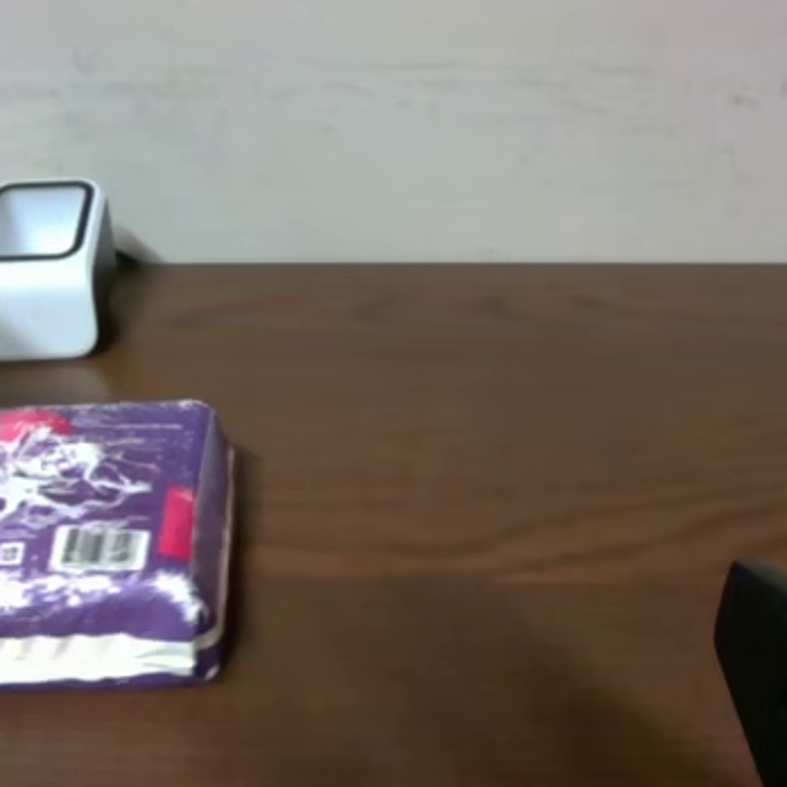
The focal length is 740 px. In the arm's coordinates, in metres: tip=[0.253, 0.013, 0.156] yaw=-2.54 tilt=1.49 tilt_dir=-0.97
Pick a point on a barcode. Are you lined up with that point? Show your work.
Barcode: pixel (98, 548)
Spot straight below the gripper: below the image
Error right in the image ≈ -0.082 m
Error up in the image ≈ 0.126 m
Image right, in the arm's axes = (cos(yaw), sin(yaw)) = (cos(-2.54), sin(-2.54)) = (-0.824, -0.566)
Image up, in the arm's axes = (-sin(yaw), cos(yaw)) = (0.566, -0.824)
Move = error right × image right + error up × image up = -0.082 × (-0.824, -0.566) + 0.126 × (0.566, -0.824) = (0.139, -0.057) m
New position = tip + move = (0.253, 0.013) + (0.139, -0.057) = (0.392, -0.044) m
Length of the move = √(0.139² + (-0.057)²) = 0.150 m
Lined up (within 0.02 m)? 0.150 ≥ 0.02, so no
